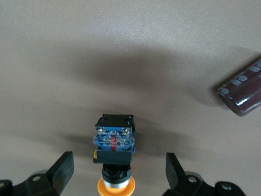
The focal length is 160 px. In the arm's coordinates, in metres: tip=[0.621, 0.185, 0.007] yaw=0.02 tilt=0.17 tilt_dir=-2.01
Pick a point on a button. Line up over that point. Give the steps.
Button: pixel (114, 157)
Spot straight below the gripper: (121, 156)
Offset right in the picture ~ -0.004 m
Offset up in the picture ~ 0.012 m
Picture right, in the arm's axes = (cos(yaw), sin(yaw)) = (cos(0.02), sin(0.02)) = (1.000, 0.020)
Picture up, in the arm's axes = (-sin(yaw), cos(yaw)) = (-0.020, 1.000)
Move = offset right * picture right + offset up * picture up = -0.004 * (1.000, 0.020) + 0.012 * (-0.020, 1.000) = (-0.004, 0.012) m
Goal = tip + move = (0.621, 0.185) + (-0.004, 0.012) = (0.617, 0.197) m
Distance to move = sqrt((-0.004)**2 + 0.012**2) = 0.013 m
Lined up before the move (within 0.02 m)? 0.013 < 0.02, so yes
